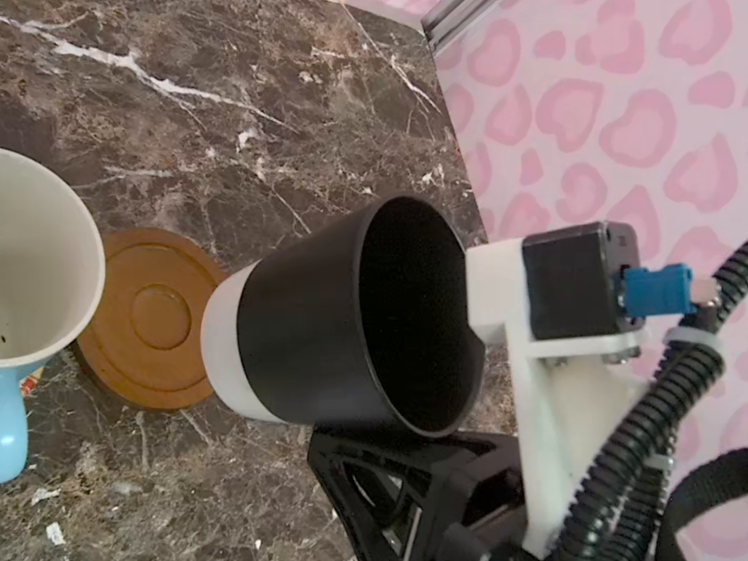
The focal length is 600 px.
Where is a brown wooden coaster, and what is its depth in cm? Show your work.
Location: (160, 273)
Edge pixels: (140, 405), (159, 230)
Size in the image = √((159 - 140)² + (405 - 230)²) = 176 px
Physical size ≈ 10.5 cm
Depth = focal length · physical size / size in the image = 600 · 10.5 / 176 = 35.8 cm
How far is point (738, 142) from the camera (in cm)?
54.1
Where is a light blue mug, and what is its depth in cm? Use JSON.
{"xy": [29, 285], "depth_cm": 28.9}
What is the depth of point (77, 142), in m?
0.383
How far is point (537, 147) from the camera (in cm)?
68.3
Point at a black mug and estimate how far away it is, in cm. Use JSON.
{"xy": [338, 340], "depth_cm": 21.3}
